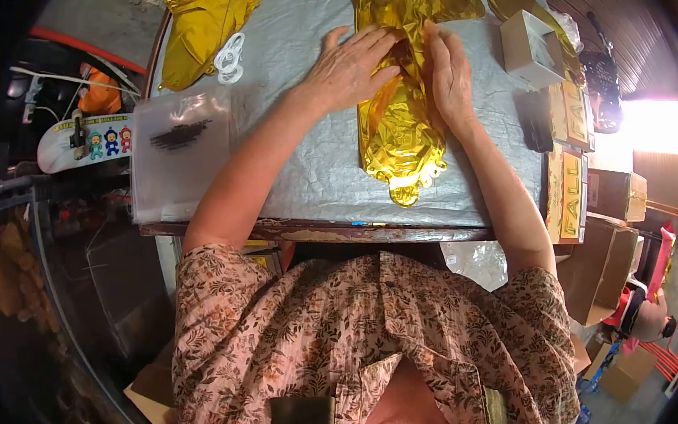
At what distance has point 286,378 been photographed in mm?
168

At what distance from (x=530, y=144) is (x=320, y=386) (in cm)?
46.4

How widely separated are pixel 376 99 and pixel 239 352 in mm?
349

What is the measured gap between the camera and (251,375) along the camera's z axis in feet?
0.526

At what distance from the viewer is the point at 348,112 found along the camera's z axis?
32.0 centimetres

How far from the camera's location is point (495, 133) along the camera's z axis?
0.317 metres

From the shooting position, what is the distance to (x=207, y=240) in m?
0.238

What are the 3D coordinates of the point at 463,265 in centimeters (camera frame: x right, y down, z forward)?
(65.2, 27.8, 112.6)

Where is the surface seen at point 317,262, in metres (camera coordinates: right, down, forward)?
(-0.037, 0.086, 0.404)

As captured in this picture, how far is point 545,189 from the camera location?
31.9 cm

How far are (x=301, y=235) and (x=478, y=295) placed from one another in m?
0.273

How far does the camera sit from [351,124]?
32.1cm

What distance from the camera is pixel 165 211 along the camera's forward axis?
32.4 cm

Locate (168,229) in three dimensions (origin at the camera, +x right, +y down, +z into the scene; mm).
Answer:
(-284, 27, 328)

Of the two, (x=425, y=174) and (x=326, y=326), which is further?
(x=425, y=174)

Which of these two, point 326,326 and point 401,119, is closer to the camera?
point 326,326

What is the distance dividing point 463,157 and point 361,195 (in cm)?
16.8

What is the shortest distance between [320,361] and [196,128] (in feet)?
1.182

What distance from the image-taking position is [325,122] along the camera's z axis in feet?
1.047

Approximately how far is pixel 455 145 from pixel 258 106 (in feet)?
0.976
